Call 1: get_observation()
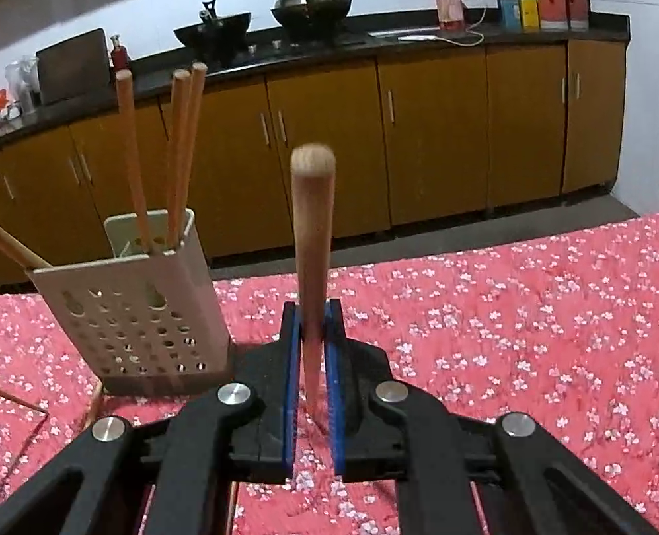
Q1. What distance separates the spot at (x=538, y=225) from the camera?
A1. 155.5 centimetres

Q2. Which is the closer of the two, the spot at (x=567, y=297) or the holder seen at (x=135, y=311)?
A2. the holder seen at (x=135, y=311)

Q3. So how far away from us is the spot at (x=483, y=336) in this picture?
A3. 34.1 centimetres

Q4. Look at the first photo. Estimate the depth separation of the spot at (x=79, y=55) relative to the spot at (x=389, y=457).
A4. 141.8 centimetres

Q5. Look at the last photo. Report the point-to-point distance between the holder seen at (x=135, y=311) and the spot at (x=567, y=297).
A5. 38.5 centimetres

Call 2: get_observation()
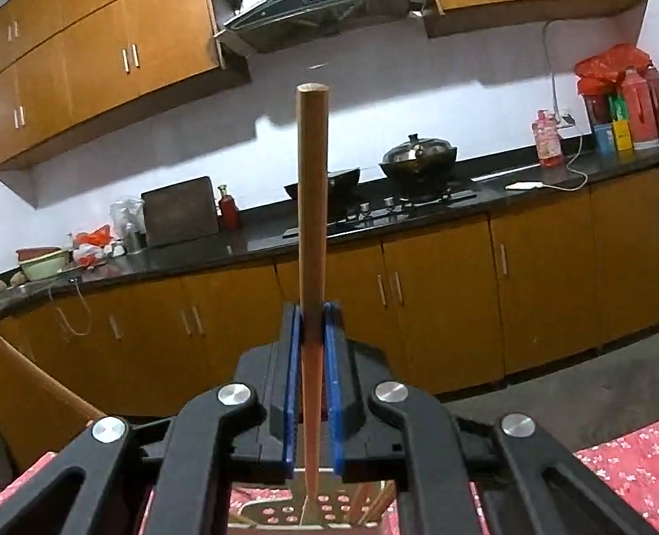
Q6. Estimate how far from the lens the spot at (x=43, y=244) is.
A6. 218.1 centimetres

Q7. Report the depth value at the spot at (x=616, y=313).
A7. 133.8 centimetres

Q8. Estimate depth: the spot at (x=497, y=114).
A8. 171.1 centimetres

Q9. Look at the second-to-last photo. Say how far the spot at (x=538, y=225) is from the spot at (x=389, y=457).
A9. 173.3 centimetres

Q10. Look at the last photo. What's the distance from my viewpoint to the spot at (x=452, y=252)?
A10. 134.4 centimetres

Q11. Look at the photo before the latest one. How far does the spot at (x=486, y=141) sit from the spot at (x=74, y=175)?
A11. 158.8 centimetres

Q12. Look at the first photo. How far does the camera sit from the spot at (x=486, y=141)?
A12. 142.0 centimetres

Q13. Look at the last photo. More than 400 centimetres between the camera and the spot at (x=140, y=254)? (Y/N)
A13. N

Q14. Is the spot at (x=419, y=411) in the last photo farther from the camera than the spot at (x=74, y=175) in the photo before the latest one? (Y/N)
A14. N

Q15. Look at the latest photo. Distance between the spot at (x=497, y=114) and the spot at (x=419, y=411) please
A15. 195.6 centimetres

